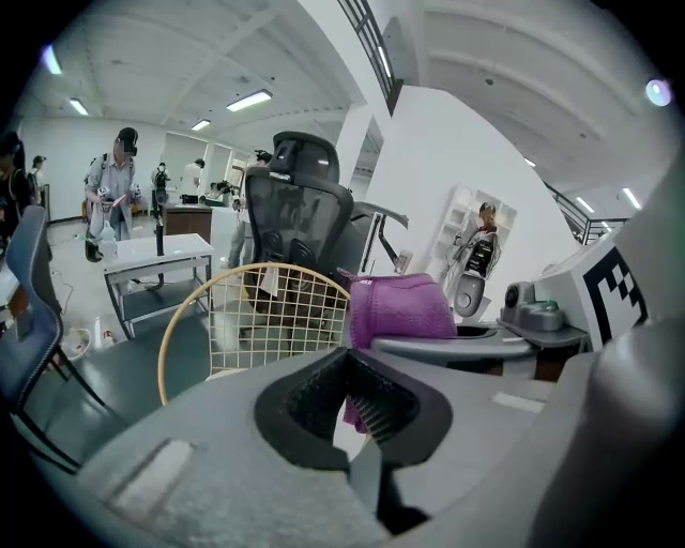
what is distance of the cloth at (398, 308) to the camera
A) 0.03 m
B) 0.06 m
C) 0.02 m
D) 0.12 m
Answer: D) 0.12 m
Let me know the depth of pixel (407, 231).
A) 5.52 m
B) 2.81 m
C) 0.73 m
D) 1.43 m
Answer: D) 1.43 m
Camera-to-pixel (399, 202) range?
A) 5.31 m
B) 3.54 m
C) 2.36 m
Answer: C) 2.36 m
